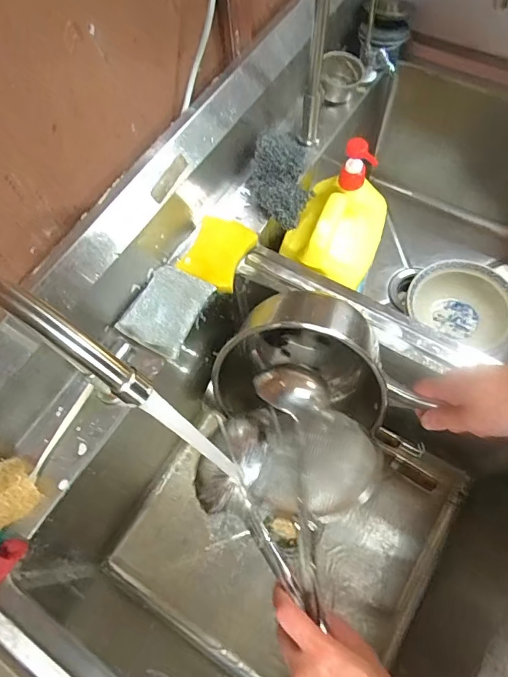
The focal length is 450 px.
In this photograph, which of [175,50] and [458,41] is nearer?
[175,50]

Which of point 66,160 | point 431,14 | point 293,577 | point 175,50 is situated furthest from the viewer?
point 431,14

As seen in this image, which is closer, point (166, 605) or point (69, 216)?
point (69, 216)

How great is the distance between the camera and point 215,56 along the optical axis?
1.955 feet

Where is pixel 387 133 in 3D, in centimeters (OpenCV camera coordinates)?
(26.9, -41.1, 91.1)

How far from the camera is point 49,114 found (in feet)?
1.418

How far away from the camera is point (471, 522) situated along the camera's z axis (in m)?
0.707

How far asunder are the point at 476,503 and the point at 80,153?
742 mm

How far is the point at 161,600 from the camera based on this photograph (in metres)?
0.697

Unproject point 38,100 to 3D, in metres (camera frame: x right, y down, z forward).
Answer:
(-0.196, -0.217, 0.413)

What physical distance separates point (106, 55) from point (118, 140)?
0.086m

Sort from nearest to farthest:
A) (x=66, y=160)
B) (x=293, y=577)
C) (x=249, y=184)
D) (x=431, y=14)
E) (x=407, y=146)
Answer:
(x=293, y=577), (x=66, y=160), (x=249, y=184), (x=431, y=14), (x=407, y=146)

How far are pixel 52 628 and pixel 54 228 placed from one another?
0.420 meters

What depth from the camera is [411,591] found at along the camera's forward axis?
26.68 inches

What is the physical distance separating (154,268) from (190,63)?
0.843 feet

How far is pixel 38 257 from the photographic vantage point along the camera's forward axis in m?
0.503

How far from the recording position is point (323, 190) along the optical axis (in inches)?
27.38

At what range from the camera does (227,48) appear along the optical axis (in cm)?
59.5

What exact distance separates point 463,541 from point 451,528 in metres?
0.024

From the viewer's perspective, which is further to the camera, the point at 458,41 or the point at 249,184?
the point at 458,41

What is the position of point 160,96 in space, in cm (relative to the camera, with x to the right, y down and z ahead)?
(-11.3, -29.3, 55.1)

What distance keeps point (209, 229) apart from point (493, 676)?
580mm

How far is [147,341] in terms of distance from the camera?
57.6 cm
